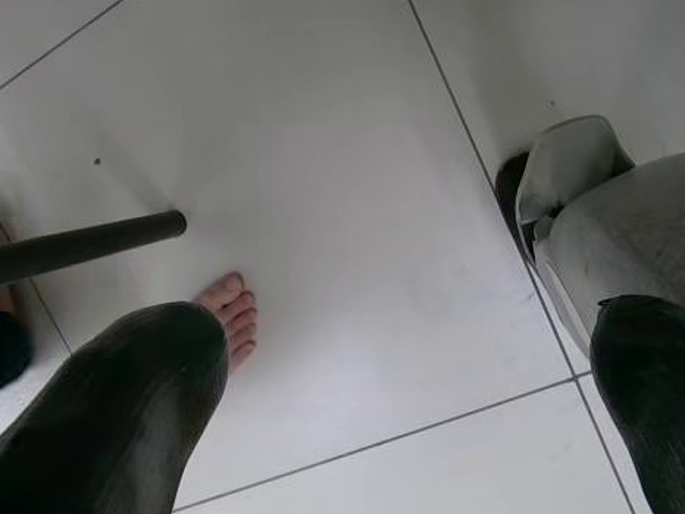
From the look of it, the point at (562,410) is 24 in from the camera.
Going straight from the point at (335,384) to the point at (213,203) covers 9 in.
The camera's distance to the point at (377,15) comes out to 22 in.
